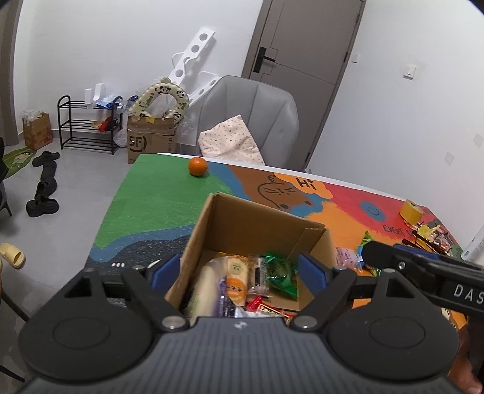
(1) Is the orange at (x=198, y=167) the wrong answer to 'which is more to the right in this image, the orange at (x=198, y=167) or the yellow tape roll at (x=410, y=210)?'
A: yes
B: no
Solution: A
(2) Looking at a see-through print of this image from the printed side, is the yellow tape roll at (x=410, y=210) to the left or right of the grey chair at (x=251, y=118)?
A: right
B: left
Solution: A
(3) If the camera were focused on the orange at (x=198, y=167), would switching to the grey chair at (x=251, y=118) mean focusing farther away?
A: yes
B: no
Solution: A
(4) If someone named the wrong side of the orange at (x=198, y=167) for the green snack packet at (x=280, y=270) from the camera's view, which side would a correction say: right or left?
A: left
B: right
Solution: B
